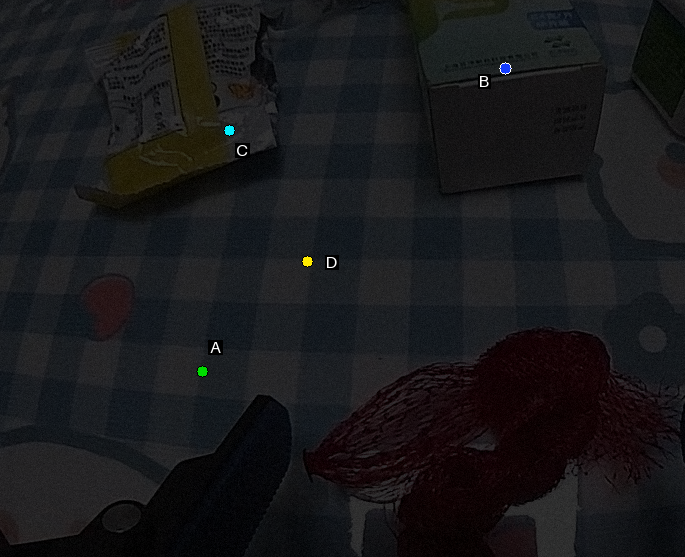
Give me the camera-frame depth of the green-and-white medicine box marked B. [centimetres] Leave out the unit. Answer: 13.1
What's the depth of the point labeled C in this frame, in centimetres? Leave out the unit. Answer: 18.4
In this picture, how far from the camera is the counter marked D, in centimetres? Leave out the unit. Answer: 17.1
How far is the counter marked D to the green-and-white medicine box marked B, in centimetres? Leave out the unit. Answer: 8.0
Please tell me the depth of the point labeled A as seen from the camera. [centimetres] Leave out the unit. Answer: 16.0
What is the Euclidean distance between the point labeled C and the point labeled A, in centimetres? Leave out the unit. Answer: 7.9
